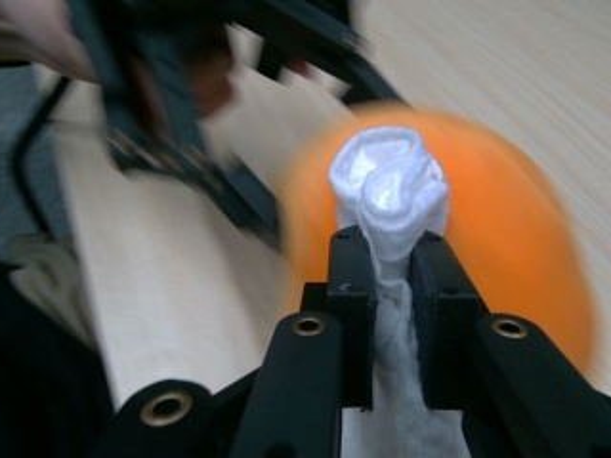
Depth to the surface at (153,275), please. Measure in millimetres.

Somewhere near 236 millimetres.

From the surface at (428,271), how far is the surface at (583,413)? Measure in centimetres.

Around 3.7 centimetres, point to point.

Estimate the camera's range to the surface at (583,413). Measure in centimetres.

The camera is 4.6 centimetres from the surface at (583,413).

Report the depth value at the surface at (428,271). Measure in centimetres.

It's 7.9 centimetres away.

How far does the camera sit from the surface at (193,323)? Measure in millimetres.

Maybe 220 millimetres.

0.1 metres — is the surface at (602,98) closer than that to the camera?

No

